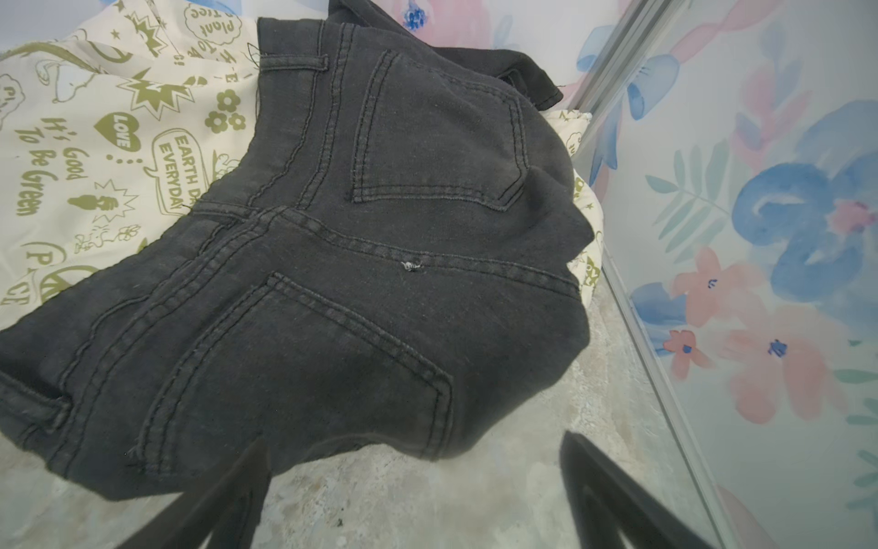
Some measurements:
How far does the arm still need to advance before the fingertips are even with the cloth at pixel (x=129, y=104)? 19.6 centimeters
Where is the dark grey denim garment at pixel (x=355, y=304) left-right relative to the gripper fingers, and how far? Left 2.8 centimeters
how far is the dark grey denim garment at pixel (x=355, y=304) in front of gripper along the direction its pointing 6.8 centimeters
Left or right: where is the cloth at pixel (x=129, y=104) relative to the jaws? Left
